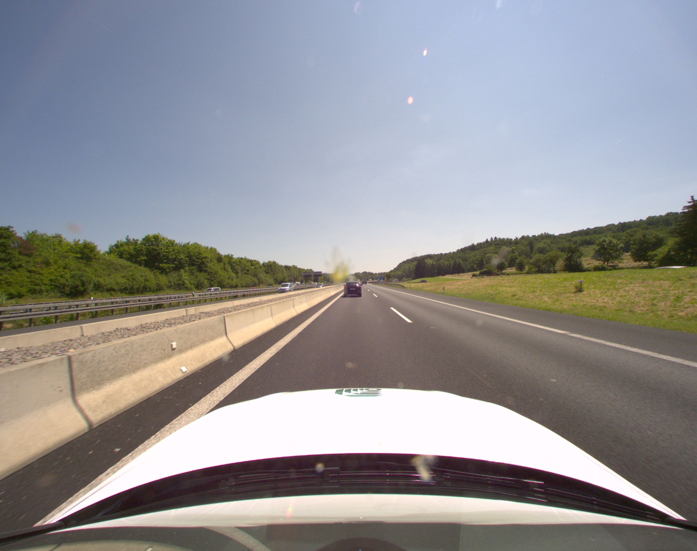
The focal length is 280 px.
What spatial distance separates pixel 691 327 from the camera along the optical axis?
8198 mm

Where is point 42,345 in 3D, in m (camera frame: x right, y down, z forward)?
(-5.08, 1.16, 4.83)

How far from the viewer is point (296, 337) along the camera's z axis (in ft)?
26.2

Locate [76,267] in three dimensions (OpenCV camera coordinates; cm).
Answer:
(-4408, -118, 4708)

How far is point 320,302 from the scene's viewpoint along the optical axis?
21.1 meters

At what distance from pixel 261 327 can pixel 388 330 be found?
389 cm

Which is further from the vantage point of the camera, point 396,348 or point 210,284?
point 210,284

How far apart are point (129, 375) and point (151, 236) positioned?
248ft

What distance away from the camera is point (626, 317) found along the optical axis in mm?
10486

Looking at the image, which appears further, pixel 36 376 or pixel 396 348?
pixel 396 348

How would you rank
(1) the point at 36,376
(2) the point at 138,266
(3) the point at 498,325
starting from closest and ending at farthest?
(1) the point at 36,376, (3) the point at 498,325, (2) the point at 138,266

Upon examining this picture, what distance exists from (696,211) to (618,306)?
2602 inches

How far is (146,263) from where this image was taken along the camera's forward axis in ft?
214

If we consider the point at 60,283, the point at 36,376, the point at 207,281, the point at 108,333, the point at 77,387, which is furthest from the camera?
the point at 207,281

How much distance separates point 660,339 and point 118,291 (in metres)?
65.7

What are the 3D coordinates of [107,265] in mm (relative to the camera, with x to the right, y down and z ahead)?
(-44752, -1844, 53922)

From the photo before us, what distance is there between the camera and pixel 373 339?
24.4 feet

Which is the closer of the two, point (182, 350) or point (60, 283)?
point (182, 350)

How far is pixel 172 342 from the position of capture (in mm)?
4680

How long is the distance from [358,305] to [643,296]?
47.5ft

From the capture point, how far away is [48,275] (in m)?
42.6

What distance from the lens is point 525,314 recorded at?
11760 millimetres

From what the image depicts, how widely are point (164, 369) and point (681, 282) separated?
22407mm
